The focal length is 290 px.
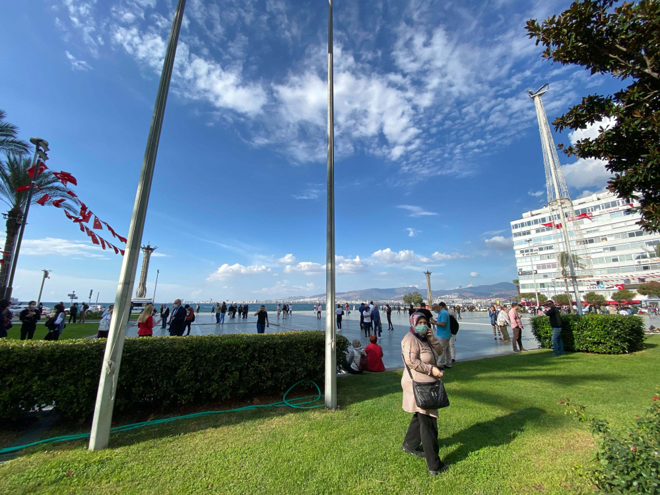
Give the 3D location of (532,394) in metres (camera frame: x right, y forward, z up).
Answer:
(3.87, 5.49, -2.81)

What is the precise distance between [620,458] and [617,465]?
6 cm

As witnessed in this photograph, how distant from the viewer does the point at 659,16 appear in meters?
2.73

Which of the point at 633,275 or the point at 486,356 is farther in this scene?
the point at 633,275

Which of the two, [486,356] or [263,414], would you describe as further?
[486,356]

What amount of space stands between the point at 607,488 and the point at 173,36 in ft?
24.3

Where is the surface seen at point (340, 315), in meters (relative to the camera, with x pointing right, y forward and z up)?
(0.70, 18.44, -4.35)

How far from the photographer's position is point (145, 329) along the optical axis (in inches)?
292

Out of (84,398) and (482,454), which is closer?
(482,454)

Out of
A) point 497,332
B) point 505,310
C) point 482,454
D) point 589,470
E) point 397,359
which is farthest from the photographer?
point 497,332

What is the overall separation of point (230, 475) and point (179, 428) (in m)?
1.55

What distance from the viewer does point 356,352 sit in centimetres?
770

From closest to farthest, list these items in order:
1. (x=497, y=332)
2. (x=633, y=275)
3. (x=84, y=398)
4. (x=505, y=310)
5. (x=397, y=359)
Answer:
(x=84, y=398) → (x=397, y=359) → (x=505, y=310) → (x=497, y=332) → (x=633, y=275)

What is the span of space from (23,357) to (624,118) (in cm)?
800

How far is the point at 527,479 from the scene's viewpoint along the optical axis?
2920 mm

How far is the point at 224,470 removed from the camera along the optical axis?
307cm

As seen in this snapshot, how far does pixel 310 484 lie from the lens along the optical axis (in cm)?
286

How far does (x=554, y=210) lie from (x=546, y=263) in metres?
30.8

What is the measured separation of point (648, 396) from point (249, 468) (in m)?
6.99

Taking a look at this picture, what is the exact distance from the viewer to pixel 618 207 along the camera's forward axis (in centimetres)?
6353

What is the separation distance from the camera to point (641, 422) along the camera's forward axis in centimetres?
245

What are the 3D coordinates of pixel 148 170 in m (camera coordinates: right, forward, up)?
(-2.68, 4.23, 1.13)

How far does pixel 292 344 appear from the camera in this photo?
5.68m
